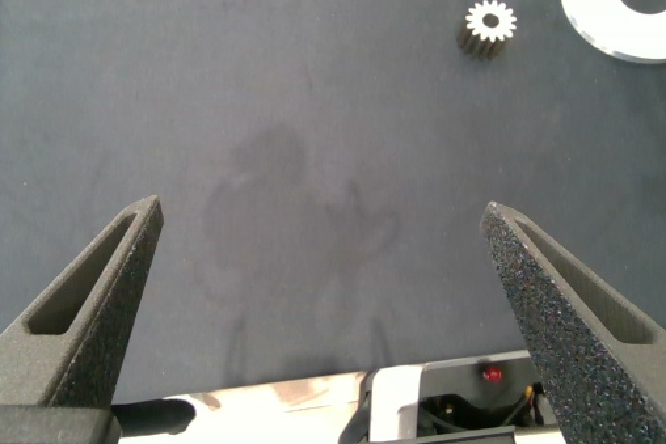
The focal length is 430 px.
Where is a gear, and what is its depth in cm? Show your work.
Position in the image: (489, 26)
Edge pixels: (465, 18), (507, 39)
Span in pixels = √((507 - 465)² + (39 - 18)²) = 47 px
Physical span ≈ 4.0 cm
Depth = focal length · physical span / span in pixels = 430 · 4.0 / 47 = 36.6 cm
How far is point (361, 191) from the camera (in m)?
0.36
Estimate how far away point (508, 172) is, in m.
0.36
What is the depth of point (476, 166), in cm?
36.2
